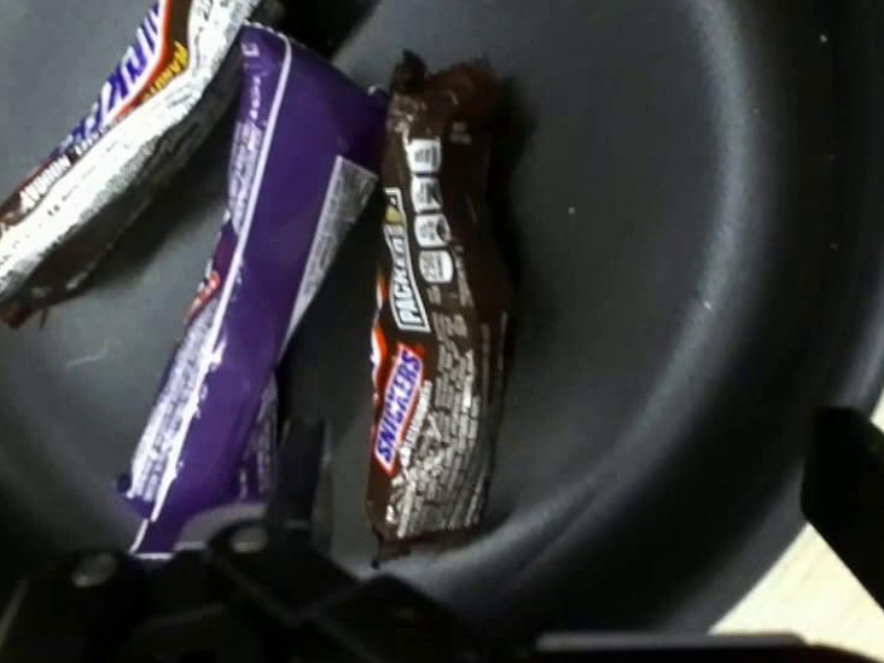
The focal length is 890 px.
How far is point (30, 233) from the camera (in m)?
0.232
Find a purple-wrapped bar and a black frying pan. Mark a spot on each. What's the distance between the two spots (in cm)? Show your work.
Purple-wrapped bar: at (312, 120), depth ~ 20.8 cm
Black frying pan: at (714, 47), depth ~ 21.1 cm
Difference in the image plane ~ 9.7 cm
Depth difference = 21.1 - 20.8 = 0.3 cm
Straight-line distance = sqrt(difference in the image plane**2 + depth difference**2) = sqrt(9.7**2 + 0.3**2) = 9.7 cm
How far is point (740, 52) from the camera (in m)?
0.209
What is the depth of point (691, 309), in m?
0.223
